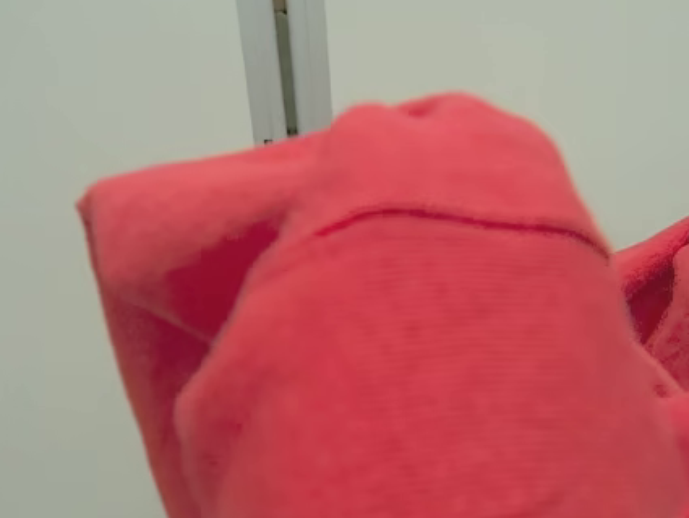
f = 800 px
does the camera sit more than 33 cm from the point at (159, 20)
Yes.
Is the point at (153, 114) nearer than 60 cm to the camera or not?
No.
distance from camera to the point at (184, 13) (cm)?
Estimated at 77.8 cm.
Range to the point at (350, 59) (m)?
The point at (350, 59) sits about 0.818 m away.
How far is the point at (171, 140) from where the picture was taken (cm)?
It's about 80.2 cm away.
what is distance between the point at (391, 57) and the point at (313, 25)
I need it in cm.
Best guess: 8.3 cm.
